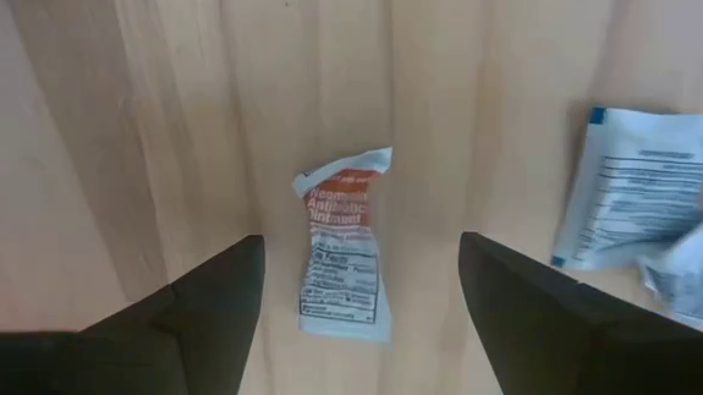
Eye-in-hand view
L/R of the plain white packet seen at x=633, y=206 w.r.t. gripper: right
